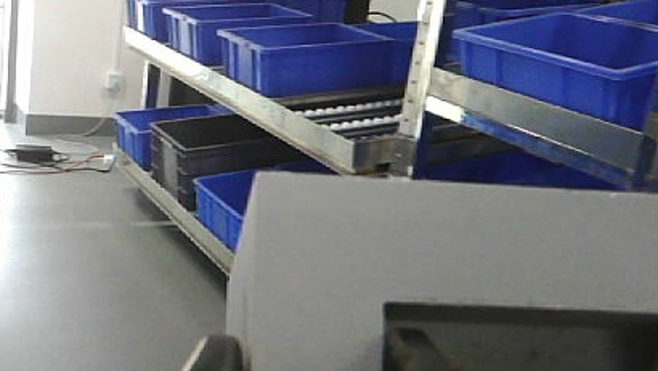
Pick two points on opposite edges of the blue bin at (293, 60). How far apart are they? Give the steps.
Real span ≈ 51.6 cm
Endpoints: (225, 65), (387, 55)
Apparent span = sqrt((387 - 225)^2 + (65 - 55)^2) = 162 px
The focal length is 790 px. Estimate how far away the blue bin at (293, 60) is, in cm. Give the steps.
Depth = focal length * real span / apparent span = 790 * 51.6 / 162 = 251.6 cm
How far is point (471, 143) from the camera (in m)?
2.148
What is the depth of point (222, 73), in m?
2.634
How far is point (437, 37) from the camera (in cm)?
186.7
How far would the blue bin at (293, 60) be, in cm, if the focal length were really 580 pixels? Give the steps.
Depth = focal length * real span / apparent span = 580 * 51.6 / 162 = 184.7 cm
